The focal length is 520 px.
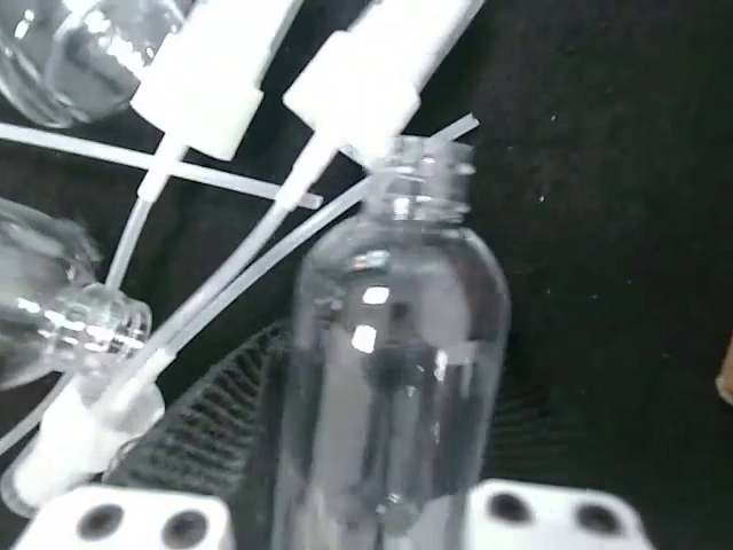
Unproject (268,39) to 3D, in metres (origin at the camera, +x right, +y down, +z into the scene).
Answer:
(-0.019, -0.047, 0.107)

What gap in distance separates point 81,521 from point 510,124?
0.344ft

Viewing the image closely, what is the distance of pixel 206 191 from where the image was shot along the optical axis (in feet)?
0.406

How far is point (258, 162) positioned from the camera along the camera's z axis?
121 millimetres

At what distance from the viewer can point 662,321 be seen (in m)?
0.113

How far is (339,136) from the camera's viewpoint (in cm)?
10.5

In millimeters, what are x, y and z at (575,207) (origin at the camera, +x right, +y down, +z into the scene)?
(47, -13, 112)

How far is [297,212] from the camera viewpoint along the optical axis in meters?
0.121

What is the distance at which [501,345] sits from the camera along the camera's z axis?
11.1 cm

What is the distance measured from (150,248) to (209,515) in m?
0.073

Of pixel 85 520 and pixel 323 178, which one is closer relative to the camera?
pixel 85 520

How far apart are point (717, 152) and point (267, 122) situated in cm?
9.5

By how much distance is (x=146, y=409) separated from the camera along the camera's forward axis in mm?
121

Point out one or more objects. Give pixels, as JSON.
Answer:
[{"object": "open bottle", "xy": [400, 288]}]

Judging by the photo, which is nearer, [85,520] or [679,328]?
[85,520]

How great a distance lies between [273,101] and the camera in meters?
0.118

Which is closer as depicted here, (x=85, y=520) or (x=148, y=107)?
(x=85, y=520)

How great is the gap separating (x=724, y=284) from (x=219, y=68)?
113 millimetres
